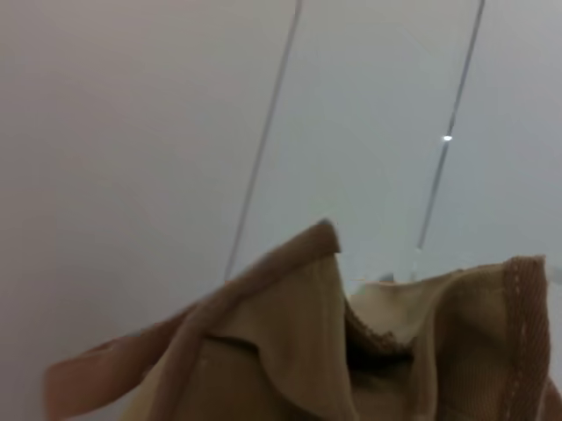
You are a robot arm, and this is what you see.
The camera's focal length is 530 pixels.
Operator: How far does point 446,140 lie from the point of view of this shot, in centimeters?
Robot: 85.3 centimeters.
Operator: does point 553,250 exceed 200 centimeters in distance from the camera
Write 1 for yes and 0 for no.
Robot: 0
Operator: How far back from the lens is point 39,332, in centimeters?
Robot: 40.2 centimeters.
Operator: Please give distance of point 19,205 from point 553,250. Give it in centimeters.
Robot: 68.6 centimeters.
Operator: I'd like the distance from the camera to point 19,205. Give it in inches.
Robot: 14.5 inches.
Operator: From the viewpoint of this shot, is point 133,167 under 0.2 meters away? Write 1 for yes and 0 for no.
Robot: 0
